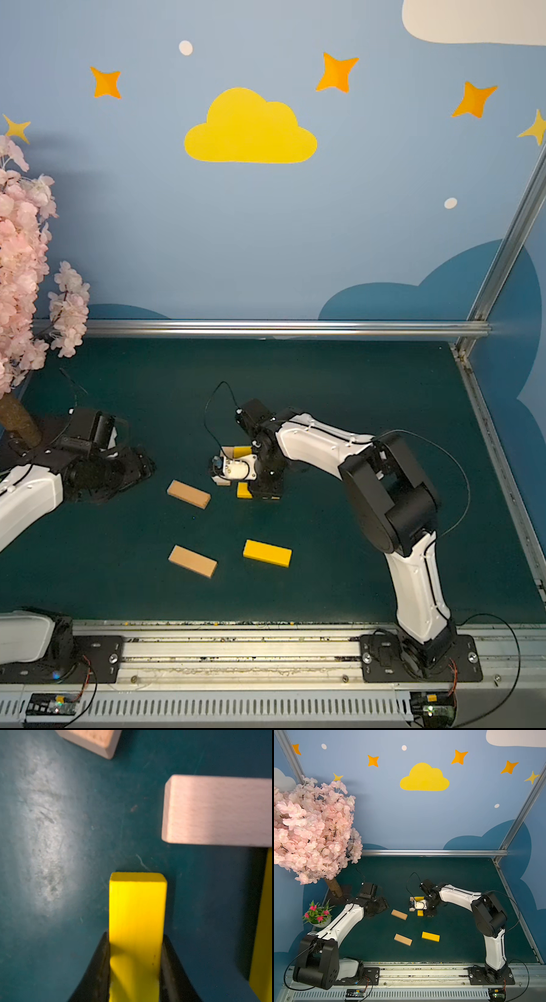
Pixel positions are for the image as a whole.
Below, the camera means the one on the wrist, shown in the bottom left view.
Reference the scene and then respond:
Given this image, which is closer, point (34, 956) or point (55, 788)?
point (55, 788)

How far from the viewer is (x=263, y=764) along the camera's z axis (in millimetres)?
84

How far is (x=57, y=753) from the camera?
0.251ft

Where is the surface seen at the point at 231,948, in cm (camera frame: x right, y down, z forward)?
(6.3, 5.1, 10.6)

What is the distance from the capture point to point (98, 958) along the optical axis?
0.072 metres

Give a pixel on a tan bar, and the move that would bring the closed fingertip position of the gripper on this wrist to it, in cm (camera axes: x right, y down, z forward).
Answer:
(252,812), offset (5.9, -7.2, -2.2)

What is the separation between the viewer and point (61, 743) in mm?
76

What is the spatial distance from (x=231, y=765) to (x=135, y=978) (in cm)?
11.7

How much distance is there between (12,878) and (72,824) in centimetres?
5.0

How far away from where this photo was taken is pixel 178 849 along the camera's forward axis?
0.296 feet

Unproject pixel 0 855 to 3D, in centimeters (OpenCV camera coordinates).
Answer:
(-8.2, -0.6, 8.6)

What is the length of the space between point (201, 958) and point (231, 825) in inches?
3.25

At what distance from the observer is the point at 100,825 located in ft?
0.281

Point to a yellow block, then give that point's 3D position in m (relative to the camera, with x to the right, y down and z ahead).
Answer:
(137, 909), at (0.000, 0.020, 0.076)

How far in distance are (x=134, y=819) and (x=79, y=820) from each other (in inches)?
1.23

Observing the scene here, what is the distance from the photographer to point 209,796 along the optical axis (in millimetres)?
72

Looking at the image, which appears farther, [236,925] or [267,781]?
[236,925]

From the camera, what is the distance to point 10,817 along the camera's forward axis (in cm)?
8.2

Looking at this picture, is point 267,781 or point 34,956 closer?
point 267,781
